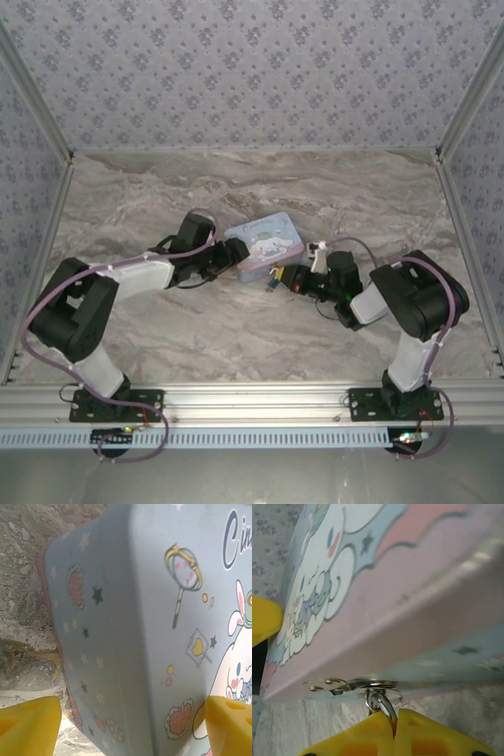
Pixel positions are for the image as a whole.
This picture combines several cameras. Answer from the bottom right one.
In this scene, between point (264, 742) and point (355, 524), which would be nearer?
point (355, 524)

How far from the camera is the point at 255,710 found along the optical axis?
2.252 feet

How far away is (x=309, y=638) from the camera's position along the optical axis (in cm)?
8.5

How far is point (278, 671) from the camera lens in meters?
0.117

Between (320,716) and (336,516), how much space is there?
23.0 cm

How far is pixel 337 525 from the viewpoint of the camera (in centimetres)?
8.5

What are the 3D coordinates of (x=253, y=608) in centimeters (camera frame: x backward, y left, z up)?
(-13.6, 6.6, 1.2)

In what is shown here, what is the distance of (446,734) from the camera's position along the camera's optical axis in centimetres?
7.1

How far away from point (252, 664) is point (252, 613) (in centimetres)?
10.3

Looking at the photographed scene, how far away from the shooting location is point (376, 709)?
0.099 meters

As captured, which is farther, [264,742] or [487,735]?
[264,742]

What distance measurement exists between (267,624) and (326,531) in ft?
0.216

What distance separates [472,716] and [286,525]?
748 millimetres

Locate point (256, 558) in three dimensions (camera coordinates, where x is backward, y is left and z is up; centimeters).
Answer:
(-67.6, 32.3, 19.1)

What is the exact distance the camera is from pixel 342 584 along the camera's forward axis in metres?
0.069

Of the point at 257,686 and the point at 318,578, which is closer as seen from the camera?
the point at 318,578

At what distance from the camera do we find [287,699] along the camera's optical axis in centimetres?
12.5
